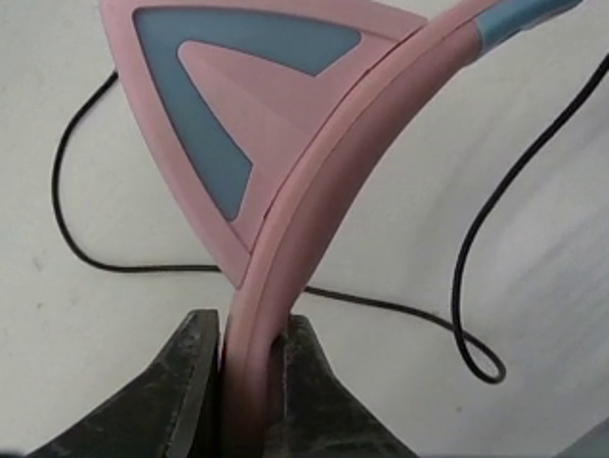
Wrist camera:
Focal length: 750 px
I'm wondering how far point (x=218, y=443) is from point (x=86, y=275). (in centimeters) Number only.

23.3

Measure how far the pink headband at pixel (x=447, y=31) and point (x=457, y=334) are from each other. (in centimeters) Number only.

18.1

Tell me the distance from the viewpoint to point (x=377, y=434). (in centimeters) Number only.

8.4

